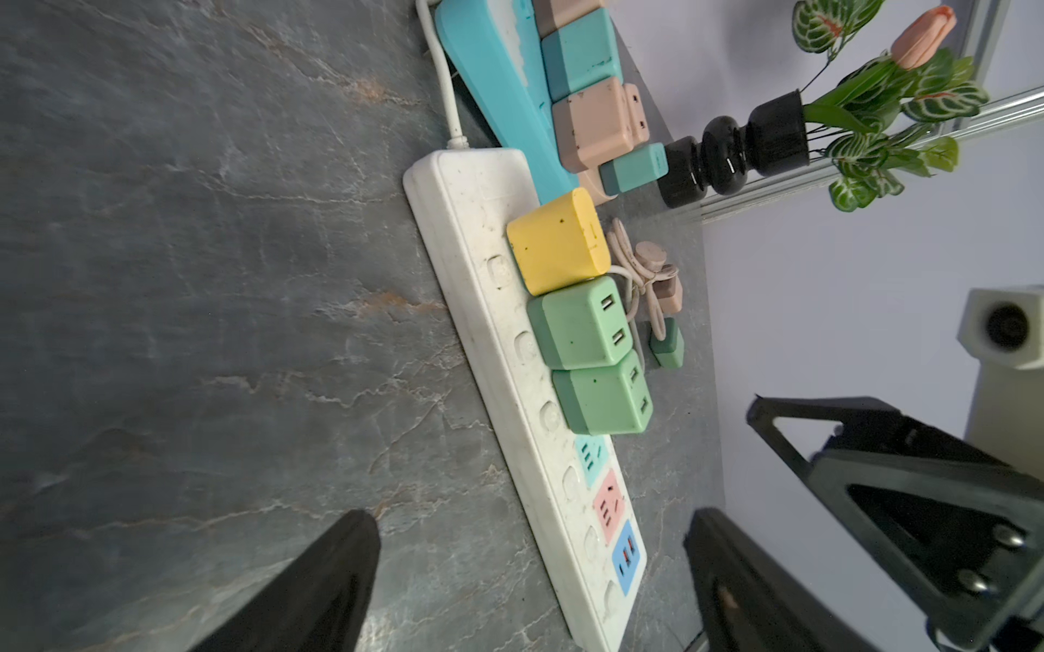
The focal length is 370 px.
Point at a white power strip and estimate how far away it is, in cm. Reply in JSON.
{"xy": [469, 191], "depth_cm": 18.5}
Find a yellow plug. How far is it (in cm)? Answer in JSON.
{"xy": [560, 248], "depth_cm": 18.5}
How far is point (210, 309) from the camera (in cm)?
12.2
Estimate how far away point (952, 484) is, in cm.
13.9
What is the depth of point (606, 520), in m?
0.248
